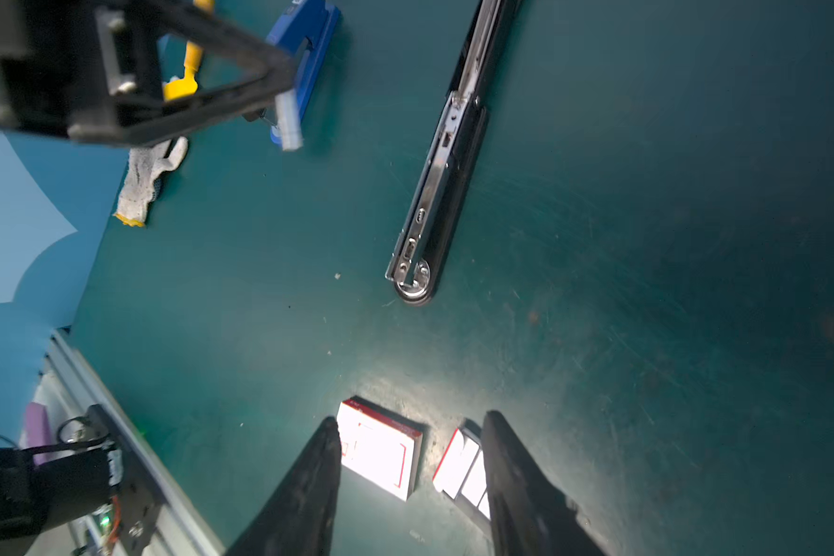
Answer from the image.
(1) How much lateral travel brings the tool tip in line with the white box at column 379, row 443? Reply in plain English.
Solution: Best guess: 17 mm to the left.
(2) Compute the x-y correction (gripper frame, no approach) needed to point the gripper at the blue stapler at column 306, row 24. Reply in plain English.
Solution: Shift 96 mm to the left and 133 mm up.
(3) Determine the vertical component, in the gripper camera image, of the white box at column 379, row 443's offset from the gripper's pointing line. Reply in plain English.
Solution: Looks like 133 mm down.
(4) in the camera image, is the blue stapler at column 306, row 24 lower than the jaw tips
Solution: No.
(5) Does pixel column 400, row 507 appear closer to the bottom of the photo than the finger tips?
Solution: Yes.
